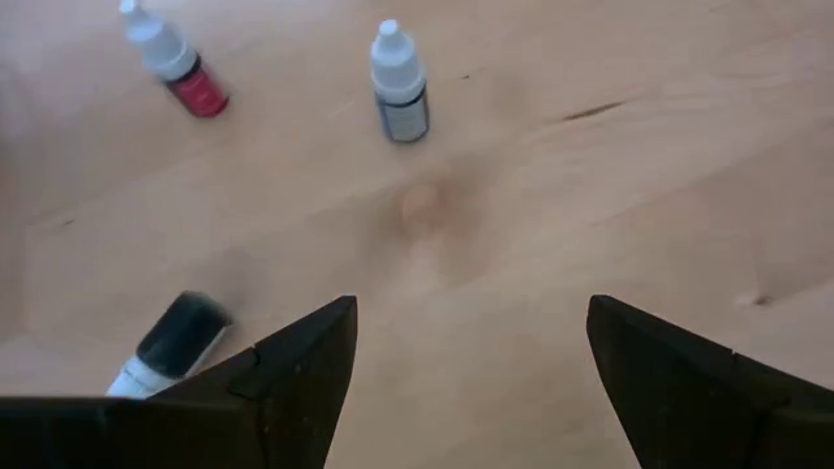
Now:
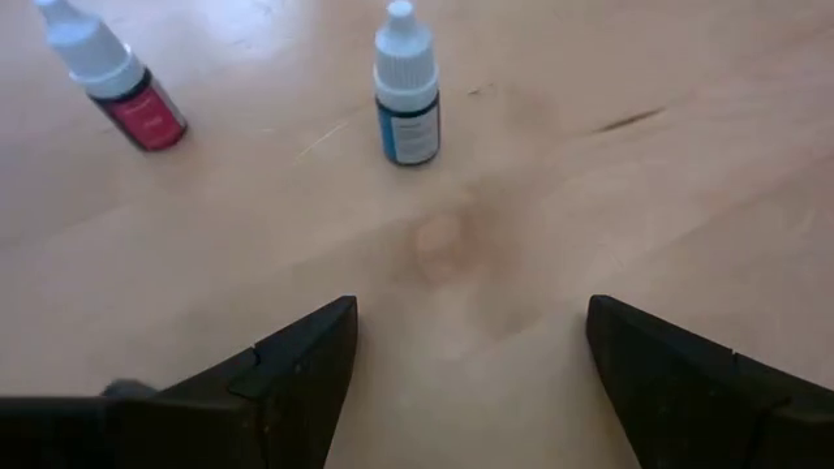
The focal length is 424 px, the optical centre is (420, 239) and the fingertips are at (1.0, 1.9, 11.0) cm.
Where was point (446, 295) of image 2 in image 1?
[421, 248]
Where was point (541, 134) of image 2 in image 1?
[517, 118]
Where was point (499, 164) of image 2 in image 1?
[477, 144]
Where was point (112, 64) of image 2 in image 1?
[173, 54]
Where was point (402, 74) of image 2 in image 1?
[392, 77]
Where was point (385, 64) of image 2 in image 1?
[378, 69]
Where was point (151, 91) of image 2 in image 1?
[201, 72]
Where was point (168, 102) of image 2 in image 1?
[214, 78]
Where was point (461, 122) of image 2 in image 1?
[451, 104]
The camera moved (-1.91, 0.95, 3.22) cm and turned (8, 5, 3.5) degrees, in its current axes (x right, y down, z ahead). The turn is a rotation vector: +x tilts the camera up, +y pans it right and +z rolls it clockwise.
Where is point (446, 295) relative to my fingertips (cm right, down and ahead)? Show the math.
Same point in image 1: (421, 248)
Lens distortion: small
Corrected for the turn = (421, 248) rotated by (-8, -5, -3.5) degrees = (386, 309)
Parallax in x = 386 - 446 = -60 px
Pixels from centre = 386 - 420 = -34 px
Depth = (focal length × move right - pixels from centre × move ahead) / parallax = (424 × (-1.91) - (-34) × 3.22) / (-60) = (-809.84 - (-109.48)) / (-60) = -700.36 / (-60) = 11.7 cm
Right of the camera = (x - centre x) × depth / focal length = (446 - 420) × 11.7 / 424 = 0.7 cm
Down from the camera = (y - centre y) × depth / focal length = (295 - 239) × 11.7 / 424 = 1.5 cm
From the fingertips = (right, down, depth) - fingertips = (0.7, 1.5, 11.7) - (1.0, 1.9, 11.0) = (-0.3, -0.4, 0.7) cm
Between the fingers? maybe
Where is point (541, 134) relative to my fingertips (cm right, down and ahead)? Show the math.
Same point in image 1: (517, 118)
Lens distortion: small
Corrected for the turn = (517, 118) rotated by (-8, -5, -3.5) degrees = (471, 177)
Parallax in x = 471 - 541 = -70 px
Pixels from centre = 471 - 420 = 51 px
Depth = (focal length × move right - pixels from centre × move ahead) / parallax = (424 × (-1.91) - 51 × 3.22) / (-70) = (-809.84 - 164.22) / (-70) = -974.06 / (-70) = 13.9 cm
Right of the camera = (x - centre x) × depth / focal length = (541 - 420) × 13.9 / 424 = 4.0 cm
Down from the camera = (y - centre y) × depth / focal length = (134 - 239) × 13.9 / 424 = -3.4 cm
From the fingertips = (right, down, depth) - fingertips = (4.0, -3.4, 13.9) - (1.0, 1.9, 11.0) = (3.0, -5.3, 2.9) cm
Between the fingers? no
